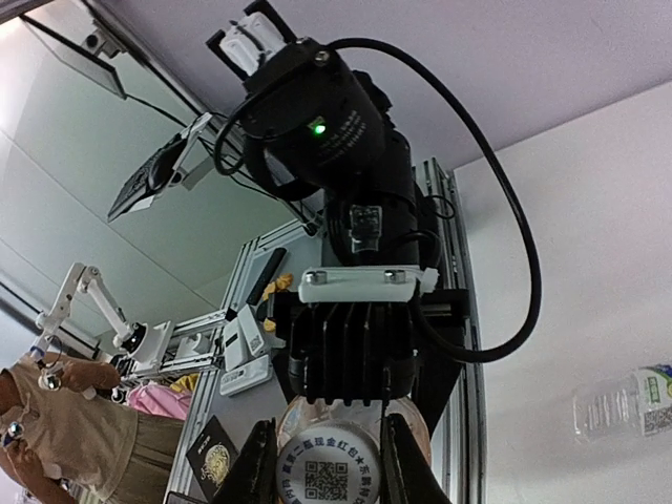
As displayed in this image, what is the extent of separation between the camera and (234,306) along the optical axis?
83.7 cm

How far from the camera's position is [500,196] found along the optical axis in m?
0.546

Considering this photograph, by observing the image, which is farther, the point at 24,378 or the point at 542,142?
the point at 24,378

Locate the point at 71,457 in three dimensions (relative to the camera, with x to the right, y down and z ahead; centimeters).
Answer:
(-64.3, 51.2, 64.4)

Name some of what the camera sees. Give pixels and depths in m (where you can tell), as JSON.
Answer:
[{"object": "QR code", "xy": [331, 478], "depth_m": 0.071}, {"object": "clear bottle", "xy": [625, 403]}]

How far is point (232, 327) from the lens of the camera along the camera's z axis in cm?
74.9

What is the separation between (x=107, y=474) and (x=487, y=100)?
1.192 meters

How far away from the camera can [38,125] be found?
3.607ft

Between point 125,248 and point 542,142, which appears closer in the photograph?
point 542,142

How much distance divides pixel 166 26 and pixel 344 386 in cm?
68.3

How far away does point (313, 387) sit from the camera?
0.323 ft

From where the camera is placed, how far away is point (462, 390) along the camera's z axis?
1.286ft

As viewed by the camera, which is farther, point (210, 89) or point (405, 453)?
point (210, 89)

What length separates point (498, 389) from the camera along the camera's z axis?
14.59 inches

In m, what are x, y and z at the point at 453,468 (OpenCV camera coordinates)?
(0.137, 0.238, 0.334)

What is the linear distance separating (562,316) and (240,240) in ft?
4.347

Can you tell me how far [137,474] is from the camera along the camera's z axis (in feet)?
2.388

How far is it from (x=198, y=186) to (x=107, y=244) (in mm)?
738
